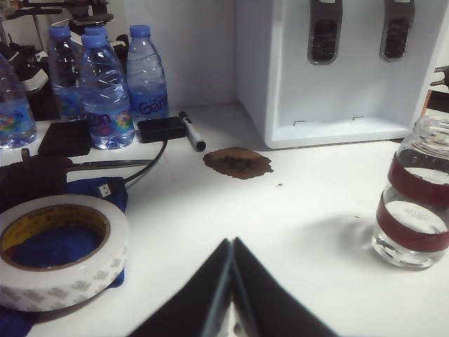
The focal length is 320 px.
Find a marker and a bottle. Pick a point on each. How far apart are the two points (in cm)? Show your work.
Marker: at (198, 144), depth ~ 49.9 cm
Bottle: at (105, 100), depth ~ 47.8 cm
Difference across the image ~ 15.1 cm
Depth difference = 49.9 - 47.8 = 2.1 cm
Straight-line distance = sqrt(difference across the image**2 + depth difference**2) = sqrt(15.1**2 + 2.1**2) = 15.2 cm
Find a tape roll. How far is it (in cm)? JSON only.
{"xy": [58, 287], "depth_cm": 25.4}
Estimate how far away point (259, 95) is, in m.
0.50
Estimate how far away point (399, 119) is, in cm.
52.0
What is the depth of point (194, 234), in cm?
34.9
